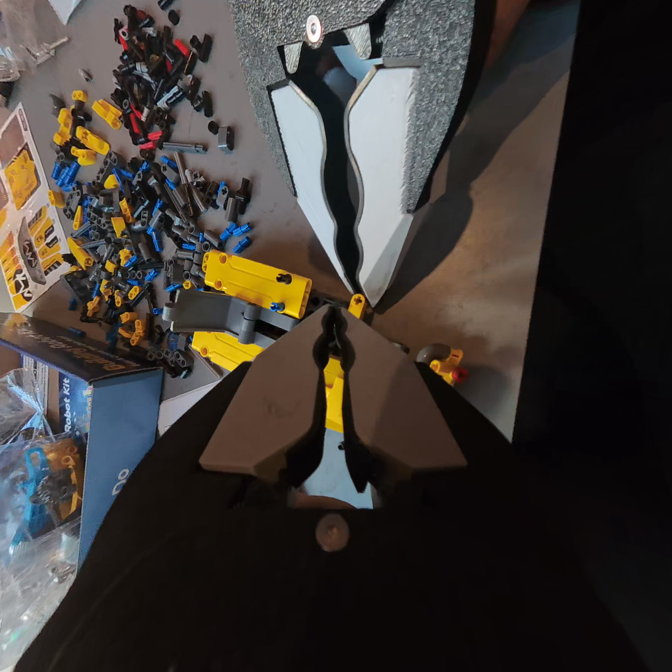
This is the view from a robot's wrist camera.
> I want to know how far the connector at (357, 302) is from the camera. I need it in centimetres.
Roughly 16.0 centimetres.
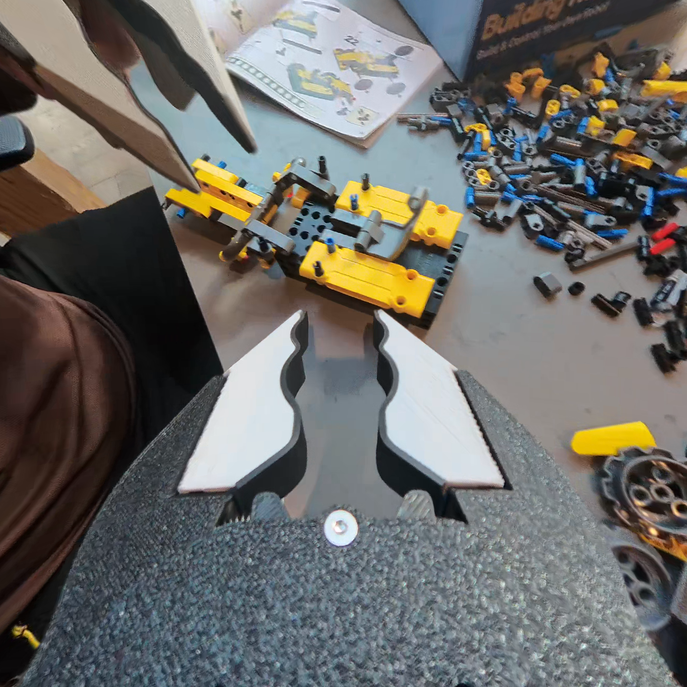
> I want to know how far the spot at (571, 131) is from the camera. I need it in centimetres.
Roughly 21.3 centimetres.
